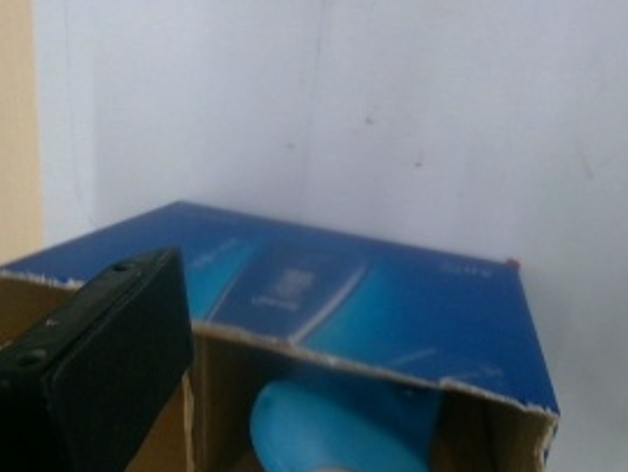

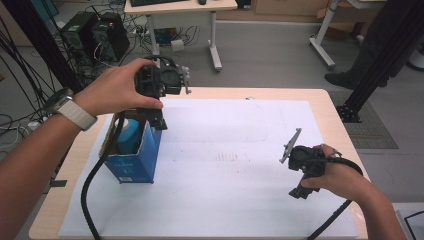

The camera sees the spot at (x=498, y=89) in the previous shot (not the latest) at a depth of 299 millimetres.
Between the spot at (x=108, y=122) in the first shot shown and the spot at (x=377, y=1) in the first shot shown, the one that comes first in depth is the spot at (x=377, y=1) in the first shot shown.
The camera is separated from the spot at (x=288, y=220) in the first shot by 359 millimetres.
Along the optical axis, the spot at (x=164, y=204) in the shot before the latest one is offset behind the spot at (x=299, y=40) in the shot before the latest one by 58 millimetres.
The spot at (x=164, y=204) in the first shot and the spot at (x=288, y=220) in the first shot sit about 93 millimetres from each other.
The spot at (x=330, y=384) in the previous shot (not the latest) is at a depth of 253 millimetres.
